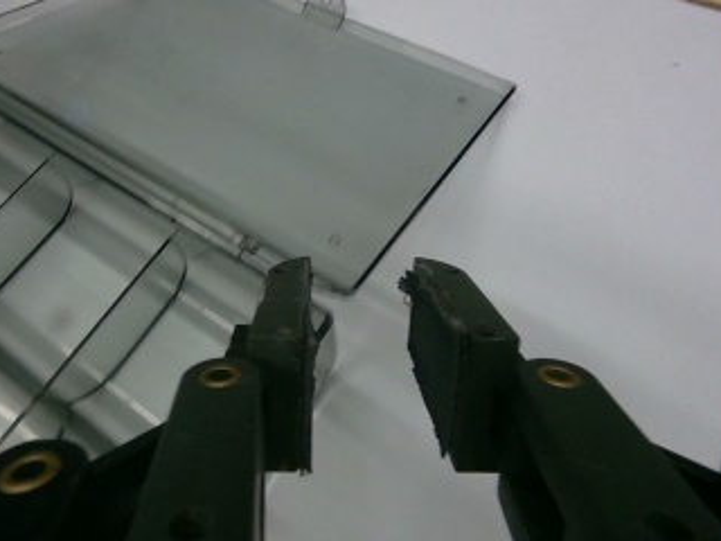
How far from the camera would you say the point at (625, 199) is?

about 17.8 cm

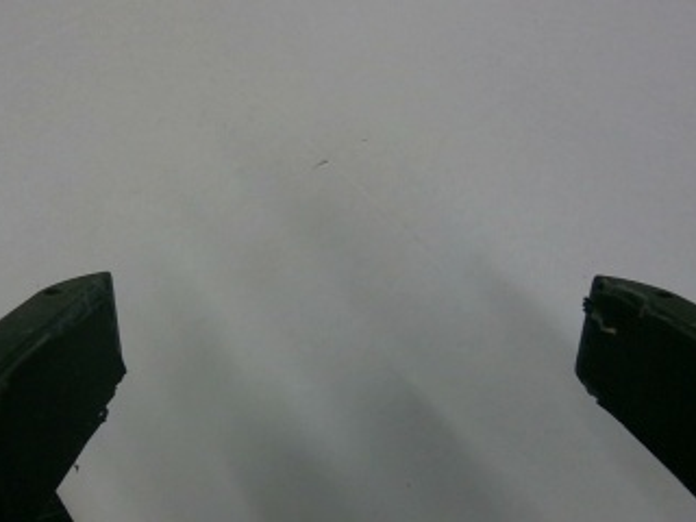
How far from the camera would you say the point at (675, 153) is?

about 18.7 cm

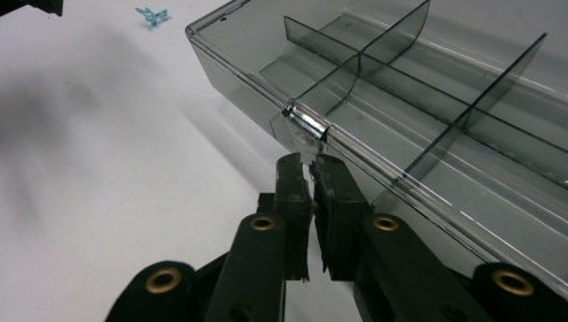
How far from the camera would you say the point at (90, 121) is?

about 19.9 cm

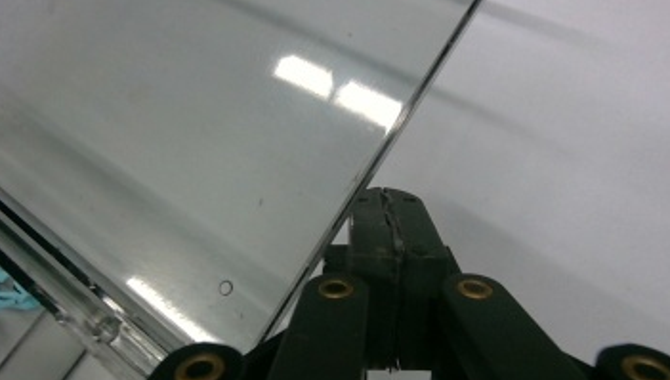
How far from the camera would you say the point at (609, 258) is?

about 11.3 cm

